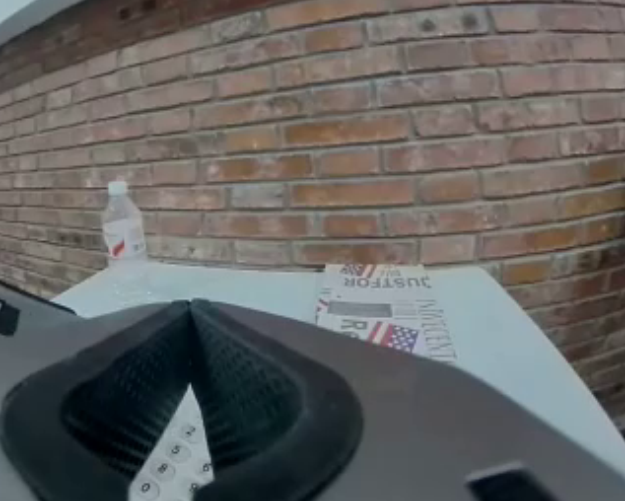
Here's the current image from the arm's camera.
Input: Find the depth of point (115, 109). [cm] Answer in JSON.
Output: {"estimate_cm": 53.8}
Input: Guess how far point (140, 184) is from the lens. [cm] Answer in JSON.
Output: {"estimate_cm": 60.3}
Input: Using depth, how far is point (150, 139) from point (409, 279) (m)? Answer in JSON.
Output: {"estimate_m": 0.585}
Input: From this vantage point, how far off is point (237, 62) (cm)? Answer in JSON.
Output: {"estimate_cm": 50.1}
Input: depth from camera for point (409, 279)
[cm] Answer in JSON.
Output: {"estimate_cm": 53.0}
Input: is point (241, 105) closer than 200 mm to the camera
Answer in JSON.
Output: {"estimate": false}
